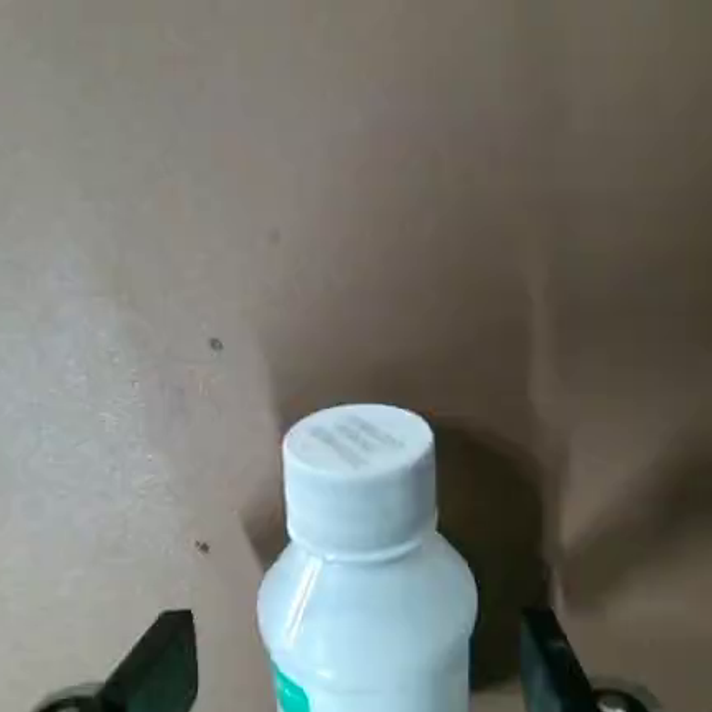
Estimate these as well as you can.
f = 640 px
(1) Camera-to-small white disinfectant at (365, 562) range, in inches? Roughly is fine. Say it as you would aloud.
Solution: five inches
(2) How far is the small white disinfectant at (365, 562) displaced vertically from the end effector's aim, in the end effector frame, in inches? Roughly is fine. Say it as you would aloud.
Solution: up: one inch
